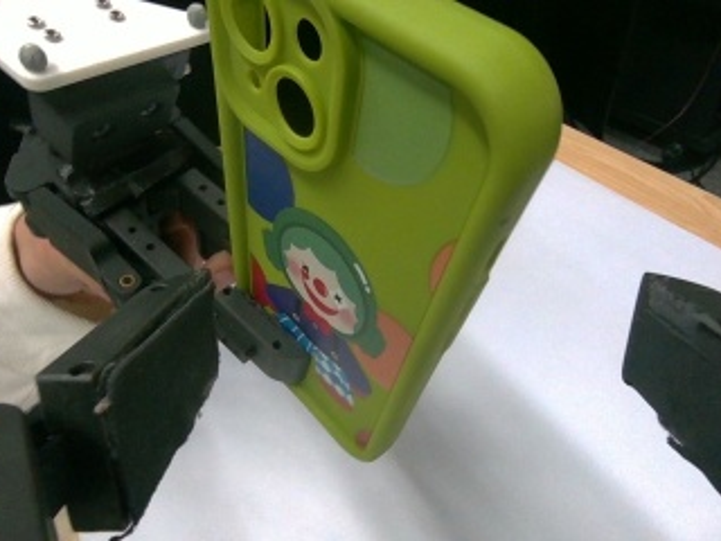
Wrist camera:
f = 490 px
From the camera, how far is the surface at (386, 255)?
104 mm.
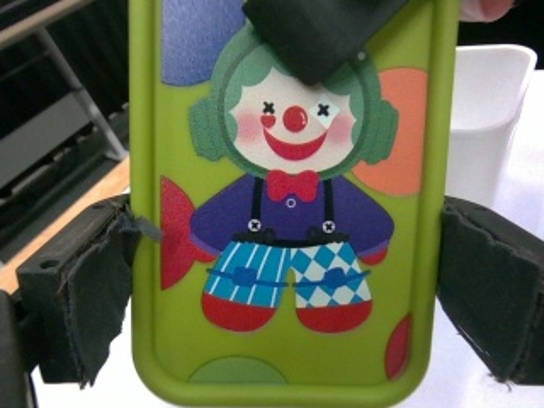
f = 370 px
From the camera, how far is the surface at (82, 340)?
62 mm.
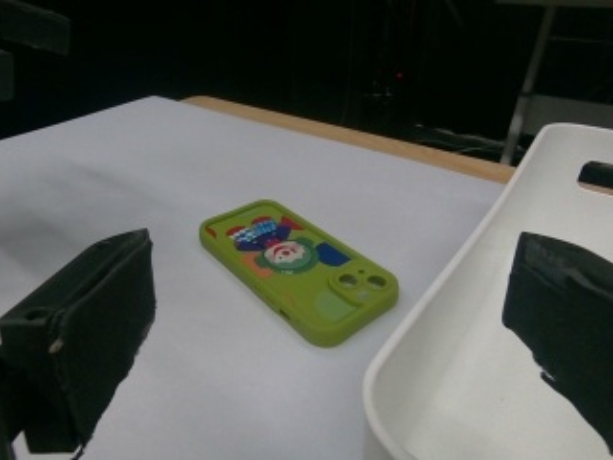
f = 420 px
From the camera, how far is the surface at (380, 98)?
1850 mm.
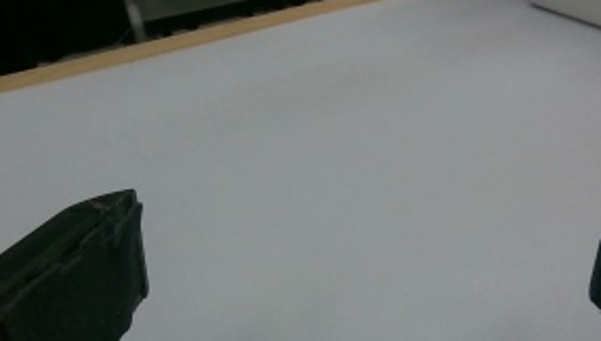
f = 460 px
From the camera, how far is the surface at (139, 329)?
184 mm.
